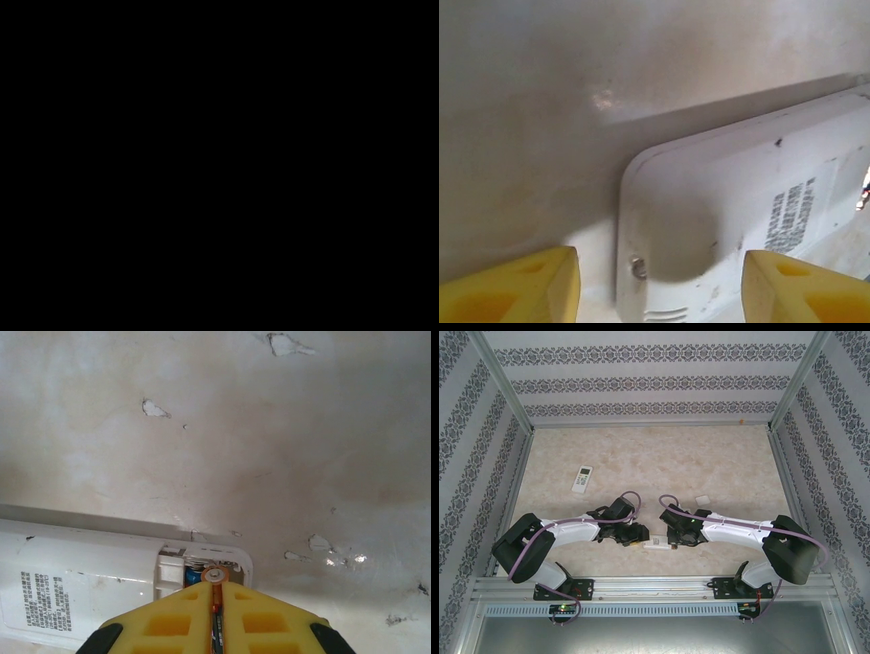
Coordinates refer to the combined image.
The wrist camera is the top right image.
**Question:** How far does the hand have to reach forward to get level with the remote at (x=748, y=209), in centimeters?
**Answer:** 1.1

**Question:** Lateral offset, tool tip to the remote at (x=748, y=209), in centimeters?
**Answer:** 2.1 to the right

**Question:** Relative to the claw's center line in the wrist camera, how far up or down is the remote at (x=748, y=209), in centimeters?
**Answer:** 0.8 up

